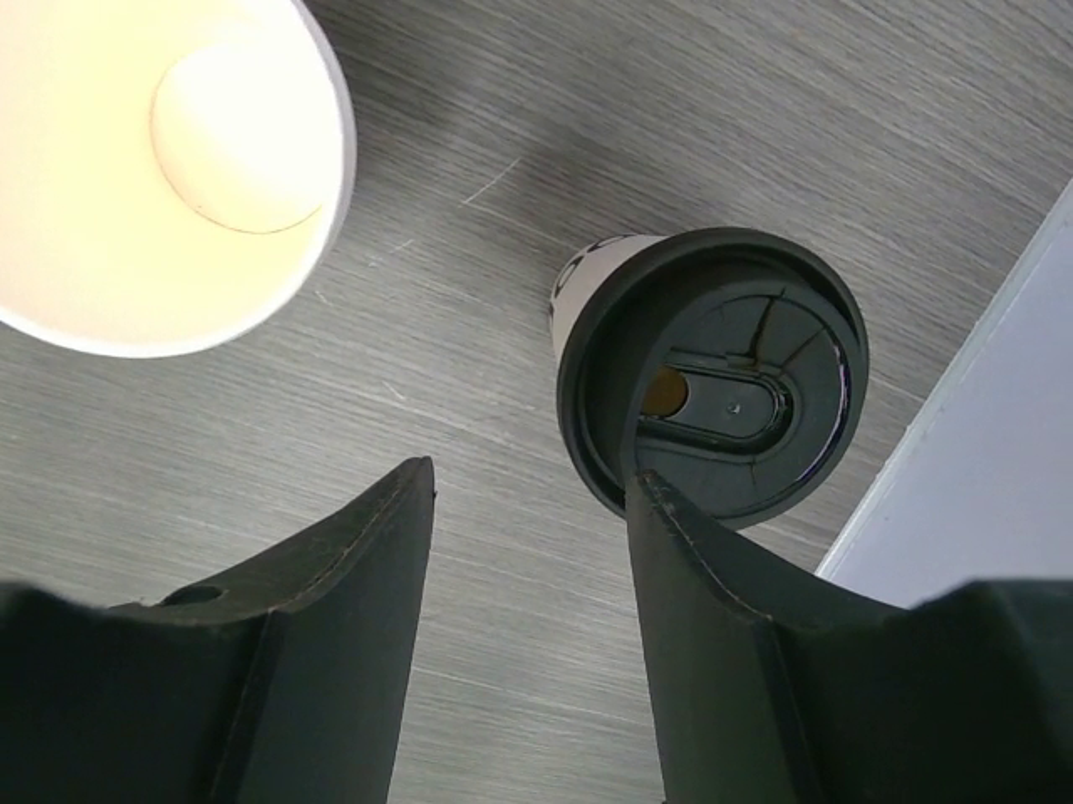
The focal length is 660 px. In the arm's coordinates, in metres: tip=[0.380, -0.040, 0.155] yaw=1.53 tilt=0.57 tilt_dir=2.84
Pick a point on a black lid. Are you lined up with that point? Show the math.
Black lid: at (743, 327)
Spot straight below the gripper: (479, 340)
Offset right in the picture ≈ 0.057 m
Offset up in the picture ≈ 0.030 m
Picture right, in the arm's axes = (cos(yaw), sin(yaw)) = (cos(1.53), sin(1.53)) = (0.041, 0.999)
Picture up, in the arm's axes = (-sin(yaw), cos(yaw)) = (-0.999, 0.041)
Move = offset right · picture right + offset up · picture up = 0.057 · (0.041, 0.999) + 0.030 · (-0.999, 0.041) = (-0.028, 0.058) m
Goal = tip + move = (0.380, -0.040) + (-0.028, 0.058) = (0.352, 0.018) m
Length of the move = √((-0.028)² + 0.058²) = 0.064 m
Lined up (within 0.02 m)? 0.064 ≥ 0.02, so no
